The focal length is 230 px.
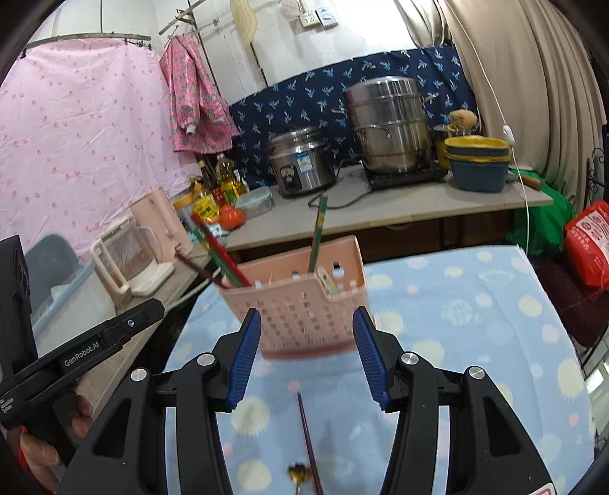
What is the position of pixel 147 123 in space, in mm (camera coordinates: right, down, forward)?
(-753, -630, 796)

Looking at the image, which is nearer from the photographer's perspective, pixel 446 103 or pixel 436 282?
pixel 436 282

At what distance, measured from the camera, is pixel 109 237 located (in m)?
0.480

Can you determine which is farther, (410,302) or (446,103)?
(446,103)

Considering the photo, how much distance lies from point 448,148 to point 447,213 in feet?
0.701

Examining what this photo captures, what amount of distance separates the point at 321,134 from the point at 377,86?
341mm

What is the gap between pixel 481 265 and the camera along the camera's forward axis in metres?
0.355

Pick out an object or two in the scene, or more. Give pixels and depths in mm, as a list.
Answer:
- chopstick [308, 446]: 212 mm

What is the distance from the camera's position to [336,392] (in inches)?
10.58

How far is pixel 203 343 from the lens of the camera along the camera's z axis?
16.70 inches

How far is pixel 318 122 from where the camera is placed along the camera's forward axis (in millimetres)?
981

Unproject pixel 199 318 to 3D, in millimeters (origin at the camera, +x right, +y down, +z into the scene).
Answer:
(-250, 145, 500)

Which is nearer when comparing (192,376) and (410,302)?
(192,376)

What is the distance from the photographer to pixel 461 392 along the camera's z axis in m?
0.058

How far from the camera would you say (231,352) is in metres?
0.082

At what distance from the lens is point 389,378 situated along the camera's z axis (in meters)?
0.069

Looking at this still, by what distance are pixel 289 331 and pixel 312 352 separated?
0.169ft
